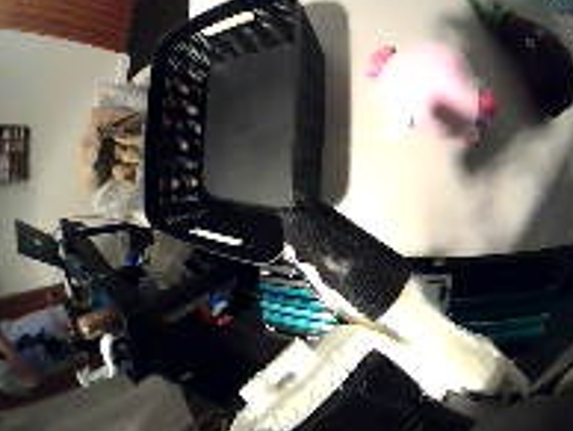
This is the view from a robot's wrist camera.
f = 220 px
Query: is the surface at <152, 216> nearer to camera compared to the surface at <63, 225>
Result: yes
Query: is the surface at <305, 116> nearer to camera compared to the surface at <285, 87>
Result: yes
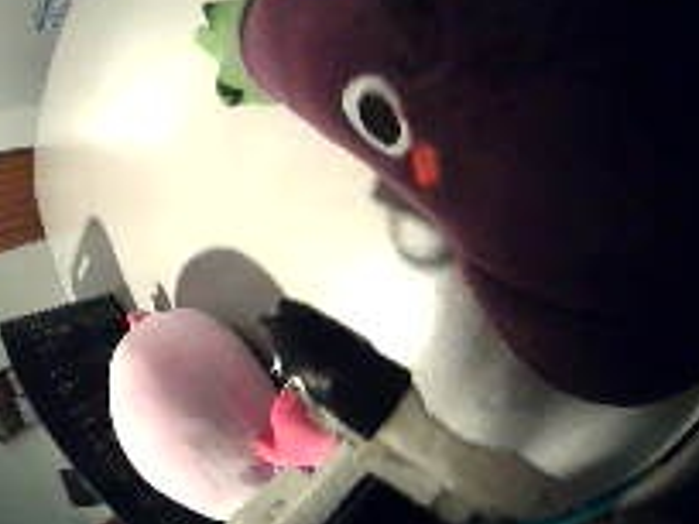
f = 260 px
Query: is the surface at <323, 255> nearer to camera compared to the surface at <306, 426>
Result: no
Query: is the pink plush at <190, 416> nearer to camera compared to the surface at <107, 42>
Result: yes
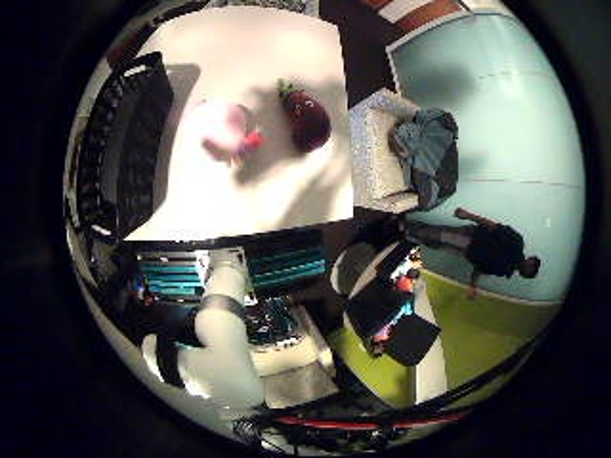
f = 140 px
Query: is the dark maroon toy at <308, 117> nearer to camera compared to the surface at <419, 134>
Result: yes
Query: is the white desk at <277, 191> nearer to camera compared to the pink plush toy at <230, 134>
Result: no
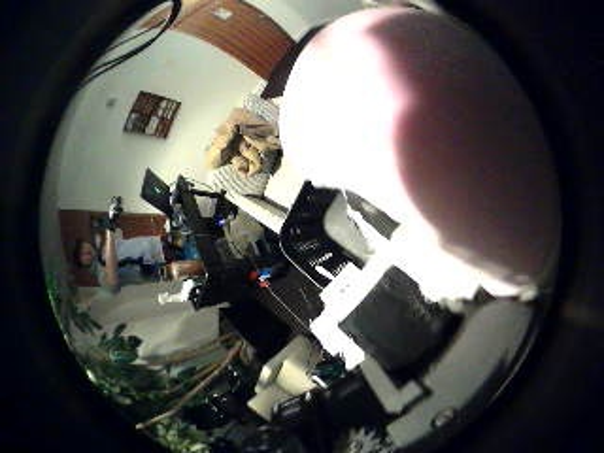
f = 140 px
Query: is the surface at <265, 121> nearer to camera compared to the surface at <272, 321>
Result: yes
Query: is the surface at <231, 321> nearer to camera compared to the surface at <250, 206>
Result: no
